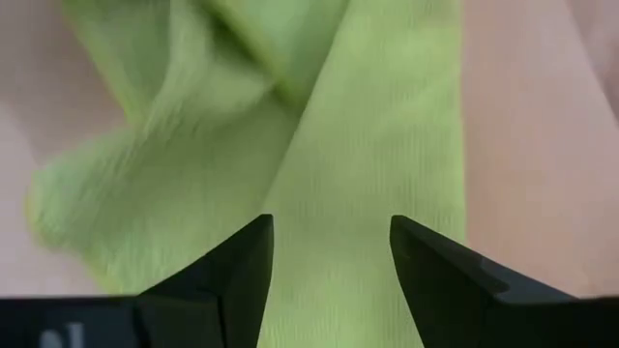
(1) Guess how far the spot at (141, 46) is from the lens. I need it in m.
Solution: Looks like 0.129 m.
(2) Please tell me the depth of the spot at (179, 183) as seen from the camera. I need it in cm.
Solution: Roughly 13.7 cm from the viewpoint.
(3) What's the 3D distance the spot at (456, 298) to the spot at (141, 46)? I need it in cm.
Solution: Looks like 14.2 cm.
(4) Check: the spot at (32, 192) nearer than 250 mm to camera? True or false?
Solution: true
